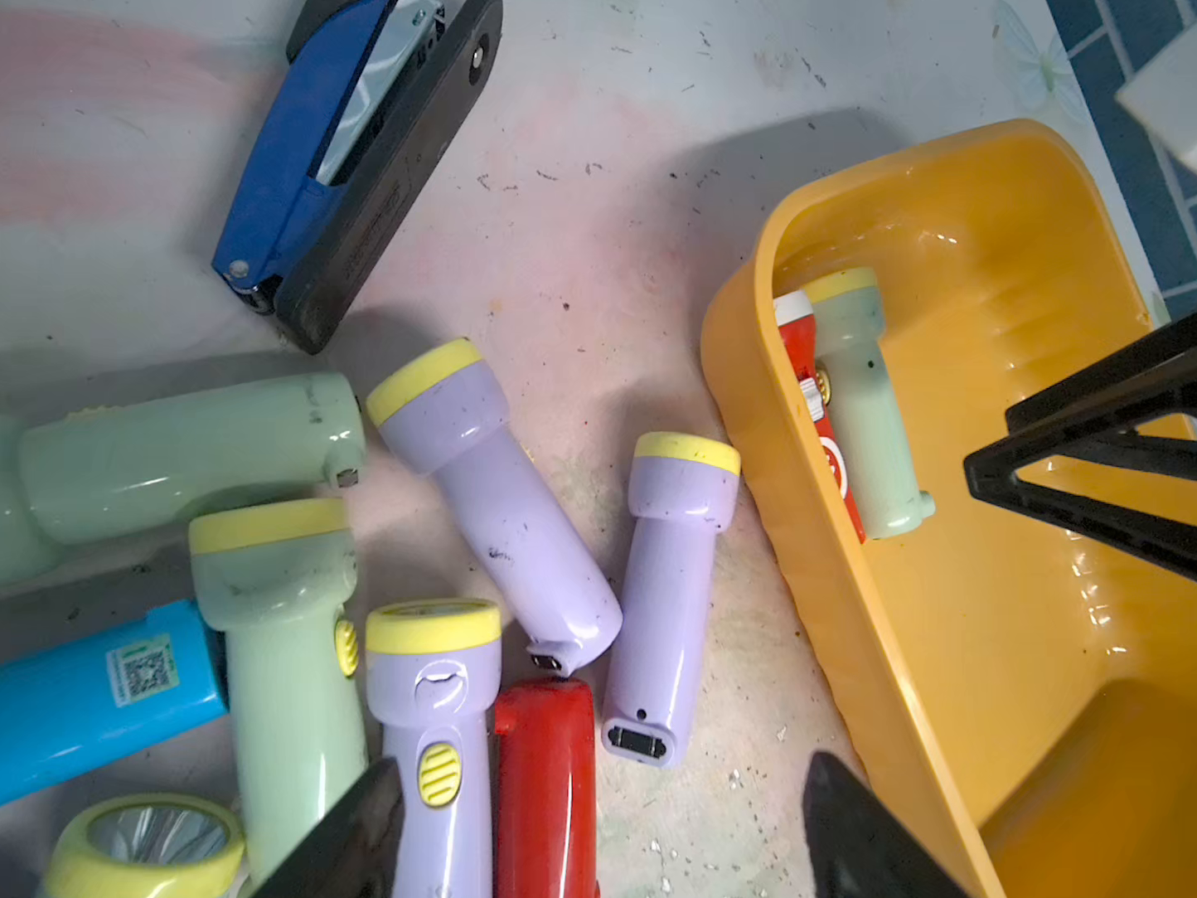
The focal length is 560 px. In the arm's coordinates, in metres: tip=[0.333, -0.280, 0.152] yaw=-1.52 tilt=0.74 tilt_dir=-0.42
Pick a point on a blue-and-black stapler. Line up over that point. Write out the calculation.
Blue-and-black stapler: pixel (385, 77)
Going straight down, the gripper lands at: (489, 660)
Offset right in the image ~ -0.044 m
Offset up in the image ~ 0.201 m
Image right, in the arm's axes = (cos(yaw), sin(yaw)) = (cos(-1.52), sin(-1.52)) = (0.051, -0.999)
Image up, in the arm's axes = (-sin(yaw), cos(yaw)) = (0.999, 0.051)
Move = offset right * image right + offset up * image up = -0.044 * (0.051, -0.999) + 0.201 * (0.999, 0.051) = (0.199, 0.054) m
New position = tip + move = (0.333, -0.280) + (0.199, 0.054) = (0.532, -0.226) m
Distance to move = sqrt(0.199**2 + 0.054**2) = 0.206 m
Lined up already (within 0.02 m)? 0.206 >= 0.02, so no
